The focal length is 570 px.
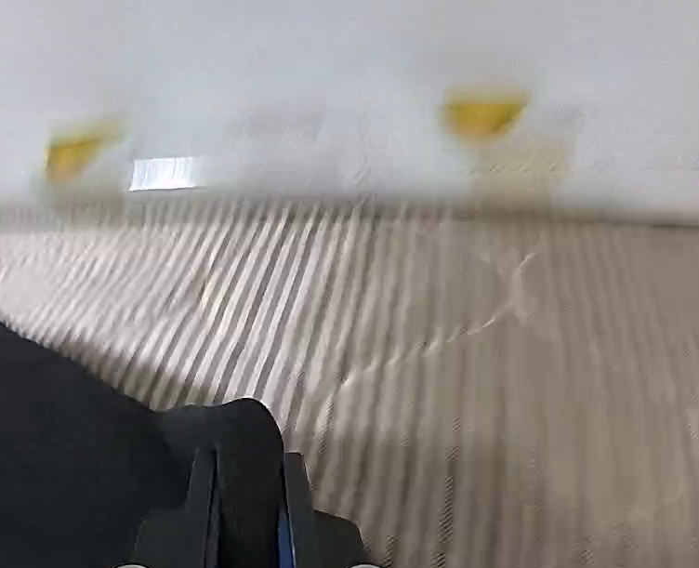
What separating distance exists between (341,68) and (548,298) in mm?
165

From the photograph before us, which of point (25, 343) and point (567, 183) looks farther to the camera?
point (567, 183)

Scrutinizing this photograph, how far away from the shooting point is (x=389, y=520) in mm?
179

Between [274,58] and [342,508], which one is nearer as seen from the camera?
[342,508]

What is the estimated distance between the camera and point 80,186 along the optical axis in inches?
12.01

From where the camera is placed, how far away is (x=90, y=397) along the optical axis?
0.631 feet

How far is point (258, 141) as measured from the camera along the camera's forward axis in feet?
0.995

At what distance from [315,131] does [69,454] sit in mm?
203

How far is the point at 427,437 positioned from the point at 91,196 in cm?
23.0

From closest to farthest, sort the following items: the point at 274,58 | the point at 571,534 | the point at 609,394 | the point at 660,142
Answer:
the point at 571,534 → the point at 609,394 → the point at 660,142 → the point at 274,58

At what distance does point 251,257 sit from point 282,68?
0.369ft

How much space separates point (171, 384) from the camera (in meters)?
0.229

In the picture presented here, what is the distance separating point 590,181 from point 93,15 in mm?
290

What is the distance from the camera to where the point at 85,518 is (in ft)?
0.515

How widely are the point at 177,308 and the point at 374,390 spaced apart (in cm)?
10.5

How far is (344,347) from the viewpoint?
23.5 centimetres

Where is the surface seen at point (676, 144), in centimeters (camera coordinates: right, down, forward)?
(17.2, -7.3, 26.1)

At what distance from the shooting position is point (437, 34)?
28.6 cm

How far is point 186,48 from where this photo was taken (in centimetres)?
30.6

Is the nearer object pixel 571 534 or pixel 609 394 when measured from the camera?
pixel 571 534

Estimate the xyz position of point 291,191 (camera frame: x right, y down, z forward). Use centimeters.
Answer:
(-2.9, -4.7, 29.1)

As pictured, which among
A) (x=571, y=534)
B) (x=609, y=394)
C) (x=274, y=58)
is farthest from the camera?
(x=274, y=58)

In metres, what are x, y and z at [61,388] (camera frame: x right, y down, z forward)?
(-0.106, 0.039, 0.194)
